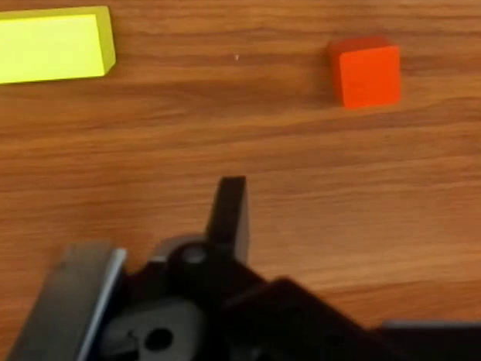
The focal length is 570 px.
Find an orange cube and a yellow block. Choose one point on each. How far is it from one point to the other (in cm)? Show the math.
Orange cube: at (364, 56), depth ≈ 27.5 cm
Yellow block: at (34, 45), depth ≈ 25.5 cm
Gap across the image ≈ 15.0 cm
Depth gap = 27.5 − 25.5 = 2.0 cm
Straight-line distance = √(gap across the image² + depth gap²) = √(15.0² + 2.0²) = 15.1 cm
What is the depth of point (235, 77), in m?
0.301
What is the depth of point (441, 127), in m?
0.324
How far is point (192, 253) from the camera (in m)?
0.113
